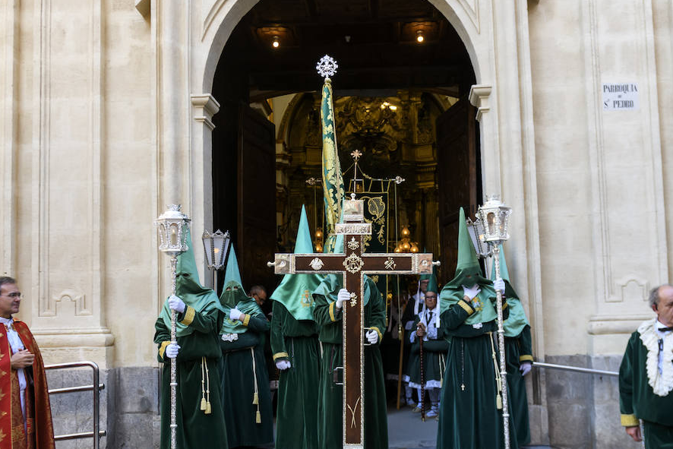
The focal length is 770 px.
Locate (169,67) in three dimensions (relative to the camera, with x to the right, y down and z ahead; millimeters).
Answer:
(-1809, -1696, 8532)

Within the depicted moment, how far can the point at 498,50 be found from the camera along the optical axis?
27.7 feet

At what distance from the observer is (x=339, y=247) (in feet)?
23.6

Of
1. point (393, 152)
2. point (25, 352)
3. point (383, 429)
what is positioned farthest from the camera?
point (393, 152)

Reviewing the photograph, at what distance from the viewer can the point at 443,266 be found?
12.5 metres

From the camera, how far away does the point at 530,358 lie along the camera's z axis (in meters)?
7.60

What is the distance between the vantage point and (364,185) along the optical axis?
811 inches

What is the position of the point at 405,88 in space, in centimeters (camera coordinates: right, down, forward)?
(126, -247, 1418)

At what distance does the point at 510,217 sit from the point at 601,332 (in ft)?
5.05

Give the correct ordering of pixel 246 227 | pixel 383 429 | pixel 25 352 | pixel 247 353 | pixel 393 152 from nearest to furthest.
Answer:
pixel 25 352, pixel 383 429, pixel 247 353, pixel 246 227, pixel 393 152

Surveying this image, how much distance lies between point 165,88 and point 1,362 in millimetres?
3807

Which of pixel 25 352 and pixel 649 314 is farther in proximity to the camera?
pixel 649 314

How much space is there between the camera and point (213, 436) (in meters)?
6.91

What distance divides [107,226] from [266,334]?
2.42m

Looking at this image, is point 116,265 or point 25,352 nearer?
point 25,352

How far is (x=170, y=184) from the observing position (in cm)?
833

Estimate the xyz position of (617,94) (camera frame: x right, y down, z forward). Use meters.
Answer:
(3.00, -1.39, 8.22)

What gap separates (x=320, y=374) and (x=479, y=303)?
5.56 feet

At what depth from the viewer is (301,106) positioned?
21338 millimetres

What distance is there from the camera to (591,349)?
25.7 ft

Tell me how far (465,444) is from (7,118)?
19.6 ft

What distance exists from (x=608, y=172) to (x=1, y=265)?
6538mm
